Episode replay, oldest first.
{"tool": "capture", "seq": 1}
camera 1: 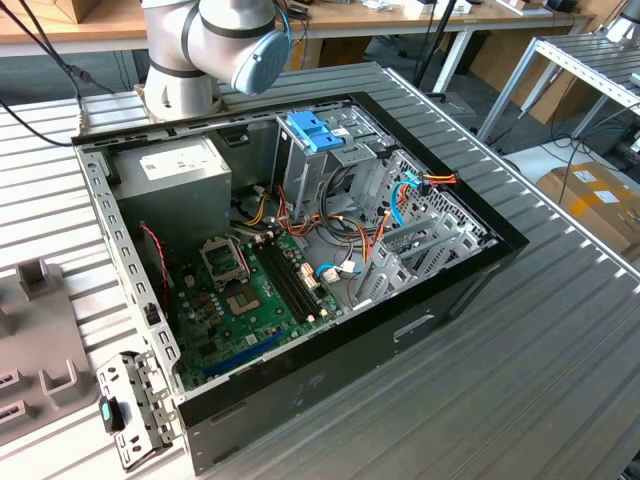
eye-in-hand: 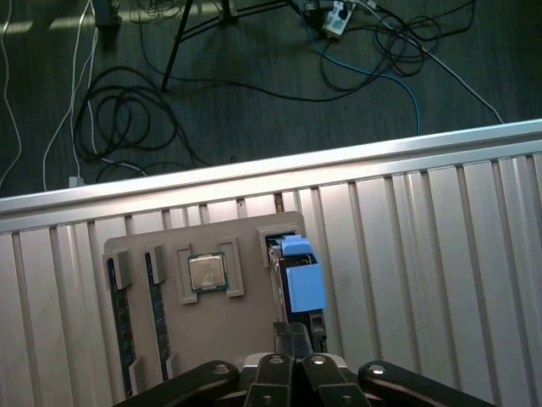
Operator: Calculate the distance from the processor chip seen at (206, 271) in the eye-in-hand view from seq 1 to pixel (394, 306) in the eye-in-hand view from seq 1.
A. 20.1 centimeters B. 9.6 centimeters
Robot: A. 20.1 centimeters
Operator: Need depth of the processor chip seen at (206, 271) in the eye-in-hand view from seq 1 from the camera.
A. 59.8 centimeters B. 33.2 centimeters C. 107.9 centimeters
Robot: B. 33.2 centimeters
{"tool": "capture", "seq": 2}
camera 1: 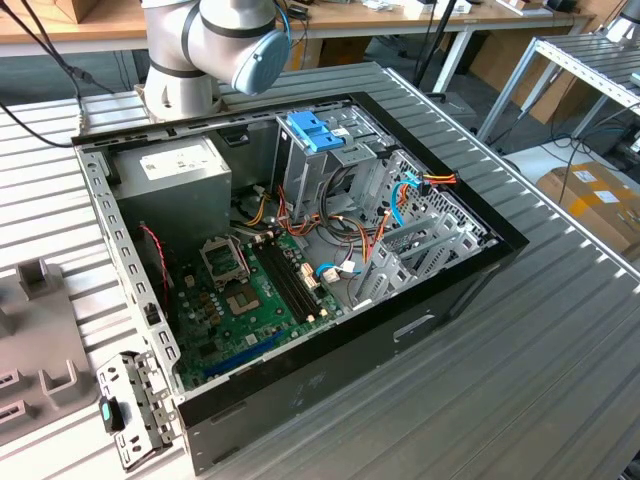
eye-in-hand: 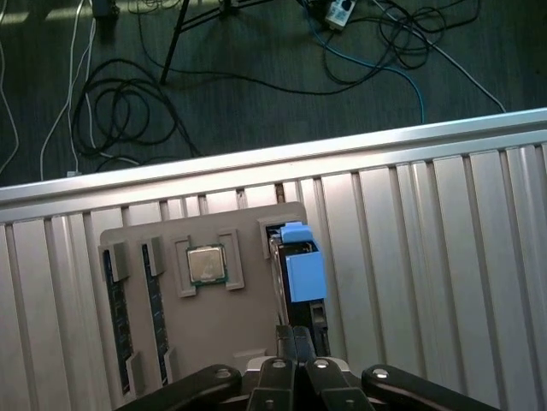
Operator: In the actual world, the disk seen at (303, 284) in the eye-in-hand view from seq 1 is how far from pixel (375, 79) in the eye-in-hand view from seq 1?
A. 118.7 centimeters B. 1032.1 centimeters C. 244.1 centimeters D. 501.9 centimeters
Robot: A. 118.7 centimeters
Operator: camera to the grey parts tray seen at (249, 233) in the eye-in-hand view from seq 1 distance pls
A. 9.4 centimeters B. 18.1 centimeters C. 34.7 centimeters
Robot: C. 34.7 centimeters
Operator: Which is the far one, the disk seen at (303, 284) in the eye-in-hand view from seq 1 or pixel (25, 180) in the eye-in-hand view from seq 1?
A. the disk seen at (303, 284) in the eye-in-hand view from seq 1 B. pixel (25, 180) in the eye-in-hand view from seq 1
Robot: B. pixel (25, 180) in the eye-in-hand view from seq 1
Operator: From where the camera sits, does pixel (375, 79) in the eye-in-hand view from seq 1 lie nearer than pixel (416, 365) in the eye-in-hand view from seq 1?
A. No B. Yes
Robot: A. No
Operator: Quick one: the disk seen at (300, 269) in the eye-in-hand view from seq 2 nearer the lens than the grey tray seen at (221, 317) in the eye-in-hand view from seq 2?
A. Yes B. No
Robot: A. Yes
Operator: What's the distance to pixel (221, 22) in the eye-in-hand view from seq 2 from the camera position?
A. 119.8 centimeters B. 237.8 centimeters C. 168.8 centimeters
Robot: A. 119.8 centimeters
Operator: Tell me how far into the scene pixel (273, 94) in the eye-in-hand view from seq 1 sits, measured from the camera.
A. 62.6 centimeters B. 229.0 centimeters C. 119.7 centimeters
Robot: C. 119.7 centimeters
